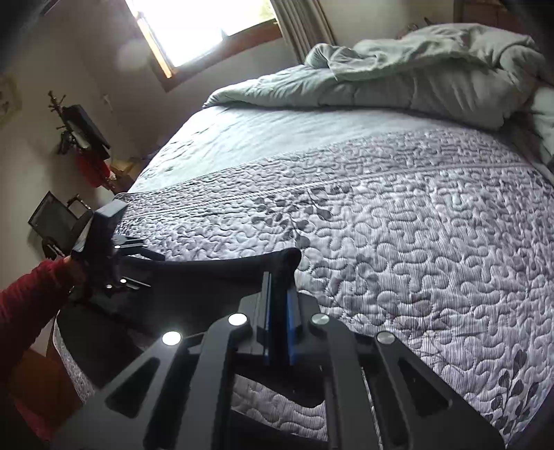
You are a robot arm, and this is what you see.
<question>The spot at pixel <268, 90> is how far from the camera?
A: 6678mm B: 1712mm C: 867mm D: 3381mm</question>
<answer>C: 867mm</answer>
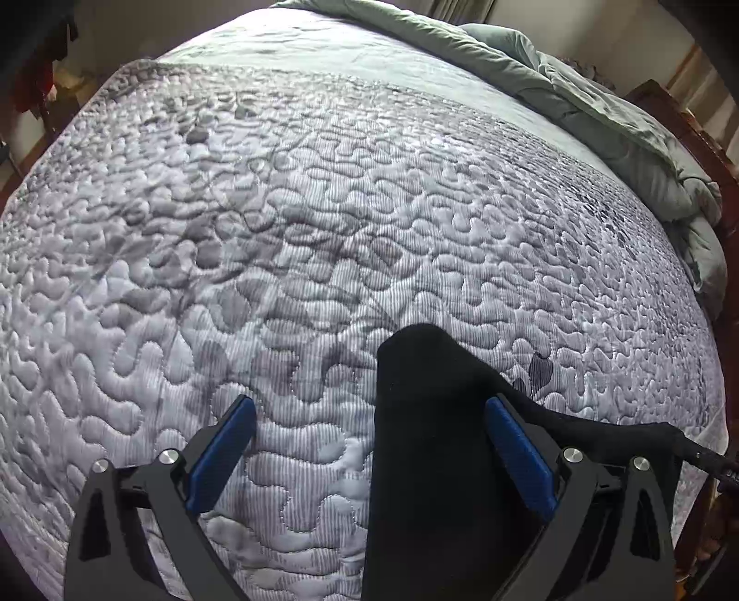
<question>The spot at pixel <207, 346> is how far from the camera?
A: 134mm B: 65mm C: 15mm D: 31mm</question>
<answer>A: 134mm</answer>
